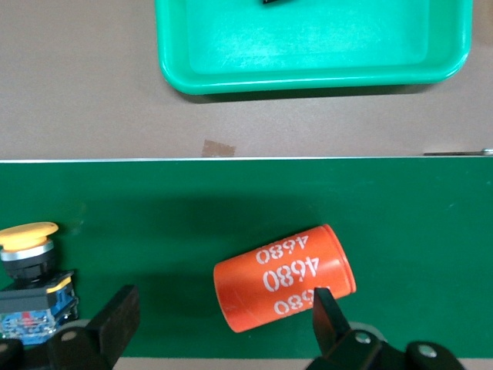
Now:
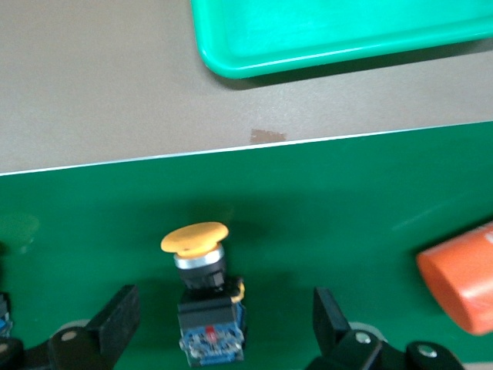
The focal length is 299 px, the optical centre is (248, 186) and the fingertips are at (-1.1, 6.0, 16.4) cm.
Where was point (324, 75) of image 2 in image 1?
[274, 99]
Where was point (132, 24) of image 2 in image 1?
[103, 32]
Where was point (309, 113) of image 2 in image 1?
[257, 131]
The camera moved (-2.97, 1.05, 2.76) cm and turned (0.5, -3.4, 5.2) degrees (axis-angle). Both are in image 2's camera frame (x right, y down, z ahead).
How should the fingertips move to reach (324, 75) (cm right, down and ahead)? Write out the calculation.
Match in image 1: (274, 99)
Lens distortion: small
Corrected for the turn = (274, 99) rotated by (-0.5, 3.4, -5.2) degrees = (284, 98)
Parallax in x = 284 − 324 = -40 px
Pixels from centre = 284 − 248 = 36 px
Depth = (focal length × move right − pixels from centre × move ahead) ÷ parallax = (299 × (-2.97) − 36 × 2.76) ÷ (-40) = (-888.03 − 99.36) ÷ (-40) = -987.39 ÷ (-40) = 24.7 cm
Right of the camera = (x − centre x) × depth ÷ focal length = (324 − 248) × 24.7 ÷ 299 = 6.3 cm
Down from the camera = (y − centre y) × depth ÷ focal length = (75 − 186) × 24.7 ÷ 299 = -9.2 cm
From the fingertips = (right, down, depth) − fingertips = (6.3, -9.2, 24.7) − (-1.1, 6.0, 16.4) = (7.4, -15.2, 8.3) cm
Would the fingertips close on that exact spot? no
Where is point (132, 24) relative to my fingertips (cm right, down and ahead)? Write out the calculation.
Match in image 1: (103, 32)
Lens distortion: small
Corrected for the turn = (103, 32) rotated by (-0.5, 3.4, -5.2) degrees = (112, 52)
Parallax in y = 52 − 24 = 28 px
Pixels from centre = 52 − 186 = -134 px
Depth = (focal length × move down − pixels from centre × move ahead) ÷ parallax = (299 × 1.05 − (-134) × 2.76) ÷ 28 = (313.95 − (-369.84)) ÷ 28 = 683.79 ÷ 28 = 24.4 cm
Right of the camera ≈ -9.5 cm
Down from the camera ≈ -13.4 cm
From the fingertips = (right, down, depth) − fingertips = (-9.5, -13.4, 24.4) − (-1.1, 6.0, 16.4) = (-8.4, -19.4, 8.0) cm
Would the fingertips close on that exact spot? no
